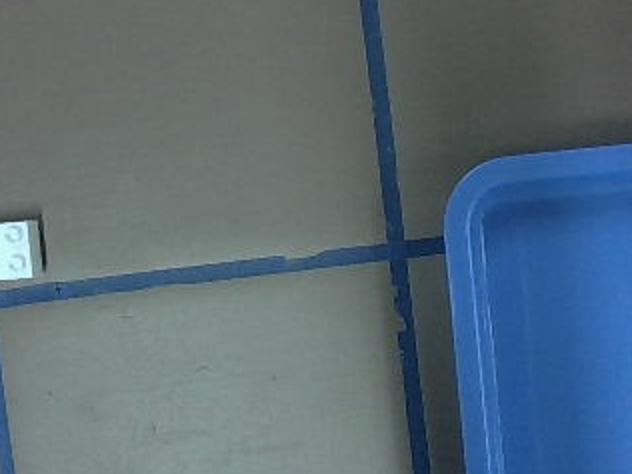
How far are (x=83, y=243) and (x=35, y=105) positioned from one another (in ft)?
0.272

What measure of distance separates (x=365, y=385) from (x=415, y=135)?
0.479ft

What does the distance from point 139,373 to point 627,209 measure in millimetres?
294

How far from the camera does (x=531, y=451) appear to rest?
20.92 inches

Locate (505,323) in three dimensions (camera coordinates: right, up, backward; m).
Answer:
(0.108, -0.049, -0.529)

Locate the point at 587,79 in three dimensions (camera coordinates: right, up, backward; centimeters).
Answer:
(15.2, 8.9, -52.5)

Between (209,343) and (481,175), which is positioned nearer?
(481,175)

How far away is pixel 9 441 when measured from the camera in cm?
53.9

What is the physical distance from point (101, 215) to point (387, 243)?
0.165 metres

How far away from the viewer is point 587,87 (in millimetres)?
525

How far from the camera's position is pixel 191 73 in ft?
1.736

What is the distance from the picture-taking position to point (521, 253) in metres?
0.528

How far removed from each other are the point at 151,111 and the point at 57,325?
0.135 meters

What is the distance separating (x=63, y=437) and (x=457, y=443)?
229 millimetres

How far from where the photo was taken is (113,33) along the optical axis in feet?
1.736

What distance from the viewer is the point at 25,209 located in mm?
534

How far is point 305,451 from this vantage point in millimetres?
536

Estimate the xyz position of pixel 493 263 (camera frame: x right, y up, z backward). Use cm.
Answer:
(10.1, -1.5, -52.8)

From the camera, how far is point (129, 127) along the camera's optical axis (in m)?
0.531

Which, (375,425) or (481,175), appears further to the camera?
(375,425)
